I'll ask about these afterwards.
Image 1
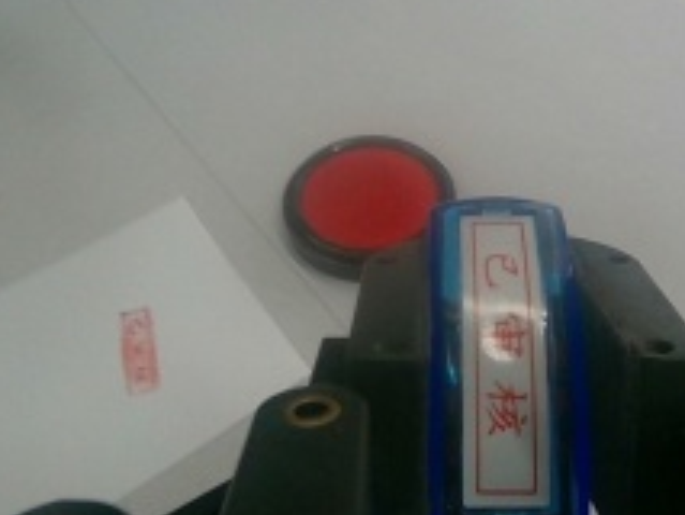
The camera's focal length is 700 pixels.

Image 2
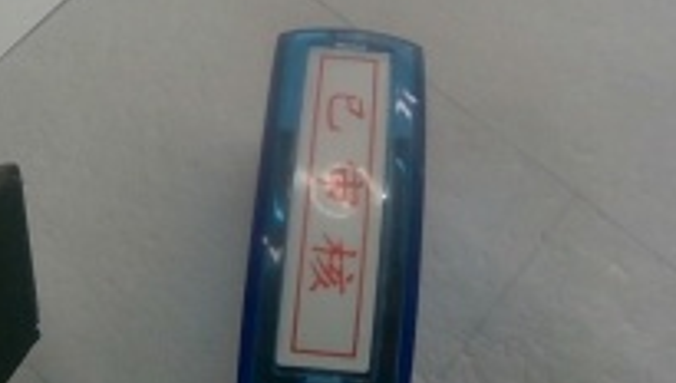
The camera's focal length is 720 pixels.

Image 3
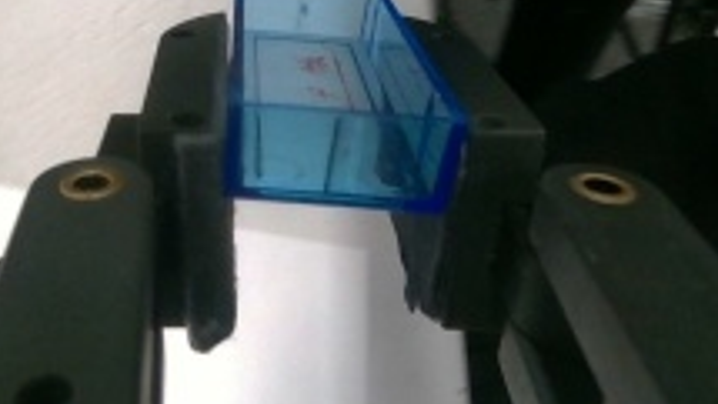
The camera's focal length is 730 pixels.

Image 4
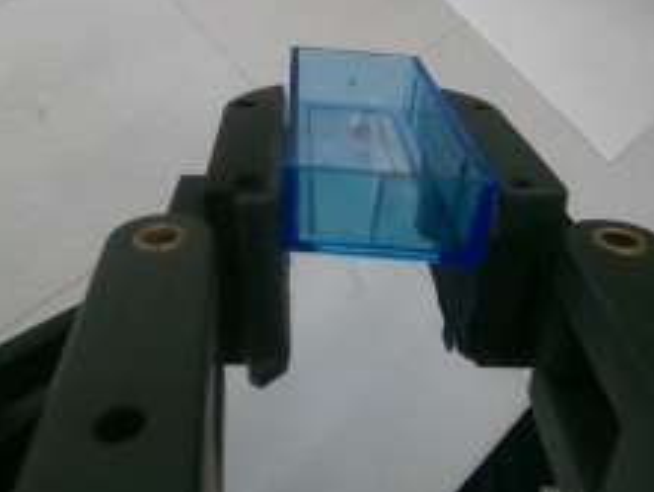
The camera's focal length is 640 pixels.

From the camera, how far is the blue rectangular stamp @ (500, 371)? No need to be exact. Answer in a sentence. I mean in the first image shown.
The distance between the camera and the blue rectangular stamp @ (500, 371) comes out to 8 cm.
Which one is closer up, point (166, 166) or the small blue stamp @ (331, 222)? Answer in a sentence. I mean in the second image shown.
Between point (166, 166) and the small blue stamp @ (331, 222), the lens is nearest to the small blue stamp @ (331, 222).
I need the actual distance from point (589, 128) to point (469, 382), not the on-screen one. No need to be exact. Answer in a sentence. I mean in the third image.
The real-world distance between point (589, 128) and point (469, 382) is approximately 14 cm.
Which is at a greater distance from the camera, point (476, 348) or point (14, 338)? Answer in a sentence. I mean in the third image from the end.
Looking at point (476, 348) and point (14, 338), the one further back is point (476, 348).
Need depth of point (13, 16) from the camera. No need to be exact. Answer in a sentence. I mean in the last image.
Looking through the camera, point (13, 16) is about 20 cm away.
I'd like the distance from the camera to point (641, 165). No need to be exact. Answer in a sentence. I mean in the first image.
The camera is separated from point (641, 165) by 29 cm.
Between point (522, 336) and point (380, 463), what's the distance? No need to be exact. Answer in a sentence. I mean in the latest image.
Point (522, 336) and point (380, 463) are 9 cm apart.
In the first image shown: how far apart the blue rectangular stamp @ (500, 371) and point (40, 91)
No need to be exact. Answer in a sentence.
The Euclidean distance from the blue rectangular stamp @ (500, 371) to point (40, 91) measures 34 cm.
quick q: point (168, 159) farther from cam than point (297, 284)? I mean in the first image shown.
Yes.
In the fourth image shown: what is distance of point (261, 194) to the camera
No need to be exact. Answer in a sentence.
Measured from the camera, point (261, 194) is 8 cm away.
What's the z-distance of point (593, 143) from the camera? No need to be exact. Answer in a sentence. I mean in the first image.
Point (593, 143) appears at a camera distance of 31 cm.
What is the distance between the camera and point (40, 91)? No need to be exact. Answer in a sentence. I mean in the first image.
Point (40, 91) sits 36 cm from the camera.
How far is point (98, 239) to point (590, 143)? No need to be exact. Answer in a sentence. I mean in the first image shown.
In the real scene, point (98, 239) and point (590, 143) are separated by 22 cm, point to point.
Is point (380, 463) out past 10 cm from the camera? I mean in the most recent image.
Yes.
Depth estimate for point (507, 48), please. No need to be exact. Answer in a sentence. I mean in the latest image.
Looking through the camera, point (507, 48) is about 25 cm away.
